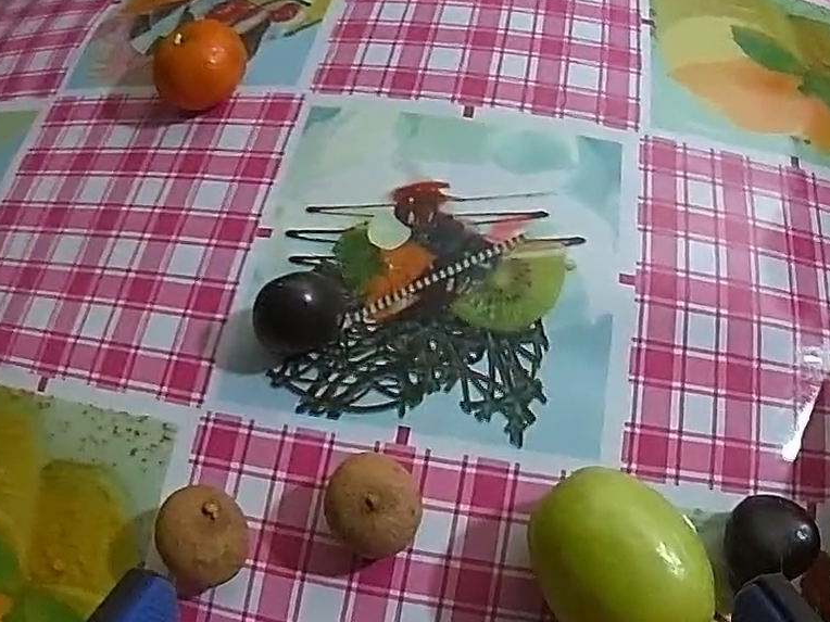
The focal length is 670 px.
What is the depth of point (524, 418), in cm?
18.8
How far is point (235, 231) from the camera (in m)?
0.212
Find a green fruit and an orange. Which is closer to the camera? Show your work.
Green fruit: pixel (621, 567), depth ≈ 14.0 cm
Orange: pixel (199, 63), depth ≈ 20.8 cm
Depths: 14.0 < 20.8
Closer: green fruit
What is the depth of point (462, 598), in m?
0.172
